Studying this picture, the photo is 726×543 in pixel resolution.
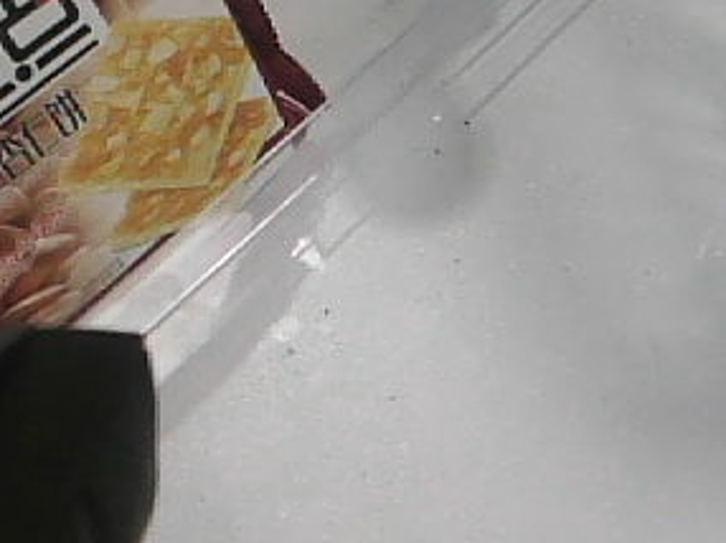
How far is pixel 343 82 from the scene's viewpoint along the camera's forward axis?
1.473 feet

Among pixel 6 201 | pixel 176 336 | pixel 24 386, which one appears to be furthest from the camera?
pixel 176 336

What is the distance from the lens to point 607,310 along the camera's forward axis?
1.303ft

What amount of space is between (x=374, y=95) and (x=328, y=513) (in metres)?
0.151

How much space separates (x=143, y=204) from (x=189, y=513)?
0.301 ft

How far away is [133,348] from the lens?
0.114m

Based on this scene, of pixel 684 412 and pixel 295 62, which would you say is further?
pixel 295 62

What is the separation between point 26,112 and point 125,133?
32mm

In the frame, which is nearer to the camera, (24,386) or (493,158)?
(24,386)

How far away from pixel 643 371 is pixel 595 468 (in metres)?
0.035

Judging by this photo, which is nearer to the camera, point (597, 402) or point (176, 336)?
point (597, 402)

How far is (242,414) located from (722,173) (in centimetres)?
17.8

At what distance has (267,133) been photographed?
1.331 feet

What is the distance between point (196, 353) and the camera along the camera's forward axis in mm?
404

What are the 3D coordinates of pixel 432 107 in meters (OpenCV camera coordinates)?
(0.025, -0.058, 0.440)

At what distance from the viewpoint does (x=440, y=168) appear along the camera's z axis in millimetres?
428

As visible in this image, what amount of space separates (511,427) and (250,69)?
137 millimetres

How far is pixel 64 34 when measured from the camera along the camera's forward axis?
340mm

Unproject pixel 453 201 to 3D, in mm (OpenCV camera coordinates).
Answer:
(30, -24, 422)

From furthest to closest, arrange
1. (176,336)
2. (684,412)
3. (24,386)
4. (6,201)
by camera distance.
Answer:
(176,336) → (684,412) → (6,201) → (24,386)

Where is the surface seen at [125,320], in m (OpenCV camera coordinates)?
(-0.075, 0.015, 0.410)

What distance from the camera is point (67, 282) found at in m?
0.376

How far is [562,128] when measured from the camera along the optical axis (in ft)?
1.416
